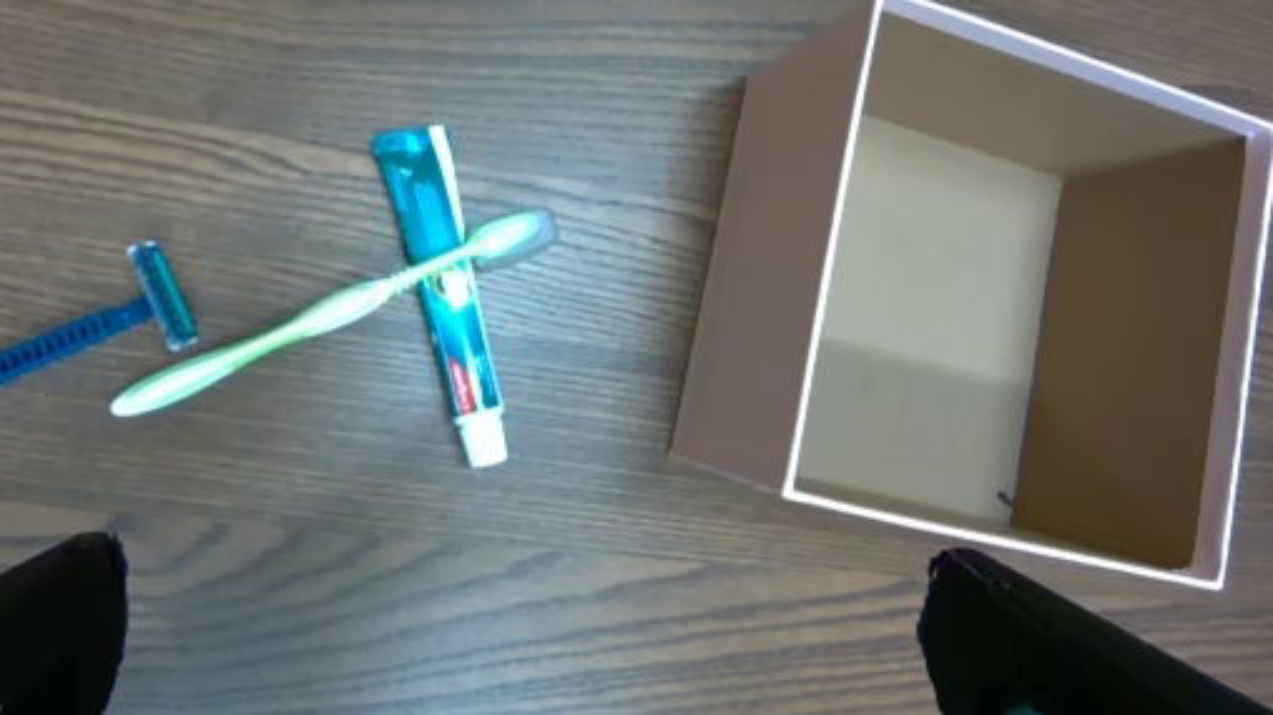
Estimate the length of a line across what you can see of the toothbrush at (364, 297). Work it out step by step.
Physical size ≈ 19.0 cm
Endpoints: (112, 404), (551, 219)
Apparent size = √((551 - 112)² + (404 - 219)²) = 476 px
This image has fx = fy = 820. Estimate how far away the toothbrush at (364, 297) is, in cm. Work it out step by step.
Depth = focal length · physical size / apparent size = 820 · 19.0 / 476 = 32.7 cm
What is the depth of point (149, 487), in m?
0.325
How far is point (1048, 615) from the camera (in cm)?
7.5
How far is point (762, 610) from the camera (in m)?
0.373
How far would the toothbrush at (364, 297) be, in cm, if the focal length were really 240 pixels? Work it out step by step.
Depth = focal length · physical size / apparent size = 240 · 19.0 / 476 = 9.6 cm
